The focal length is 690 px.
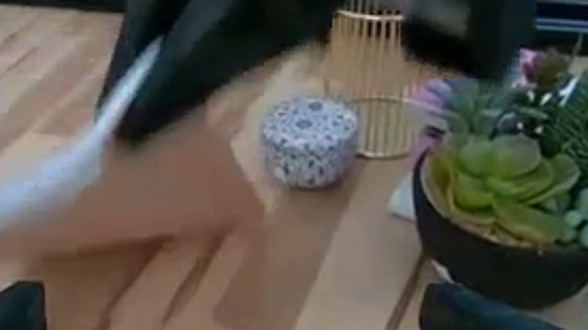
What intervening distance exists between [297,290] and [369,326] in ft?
0.151

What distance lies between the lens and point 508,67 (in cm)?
22.1

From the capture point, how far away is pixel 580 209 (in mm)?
351

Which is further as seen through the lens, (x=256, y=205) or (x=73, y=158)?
(x=256, y=205)

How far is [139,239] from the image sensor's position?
1.428 feet

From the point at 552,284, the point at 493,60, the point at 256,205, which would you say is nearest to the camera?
the point at 493,60

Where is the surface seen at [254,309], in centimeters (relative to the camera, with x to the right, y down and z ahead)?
(-2.4, 8.2, 39.3)

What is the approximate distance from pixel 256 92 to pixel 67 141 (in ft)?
0.541

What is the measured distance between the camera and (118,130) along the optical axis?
0.234 meters

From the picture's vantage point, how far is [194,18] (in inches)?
9.31

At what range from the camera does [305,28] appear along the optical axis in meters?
0.241

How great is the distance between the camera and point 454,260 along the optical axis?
37.0cm

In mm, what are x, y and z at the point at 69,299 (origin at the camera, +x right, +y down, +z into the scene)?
(-134, 80, 393)

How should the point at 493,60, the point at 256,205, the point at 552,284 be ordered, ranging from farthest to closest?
1. the point at 256,205
2. the point at 552,284
3. the point at 493,60

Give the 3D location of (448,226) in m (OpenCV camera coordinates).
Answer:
(0.073, 0.031, 0.360)

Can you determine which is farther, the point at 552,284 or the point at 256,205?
the point at 256,205

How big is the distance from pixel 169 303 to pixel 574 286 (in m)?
0.208

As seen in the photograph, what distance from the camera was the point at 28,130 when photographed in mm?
549

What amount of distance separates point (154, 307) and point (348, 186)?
0.166m

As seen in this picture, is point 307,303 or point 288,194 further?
point 288,194

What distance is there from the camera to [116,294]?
39.8 centimetres

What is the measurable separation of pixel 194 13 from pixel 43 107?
1.271ft

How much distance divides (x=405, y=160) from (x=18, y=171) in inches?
11.30
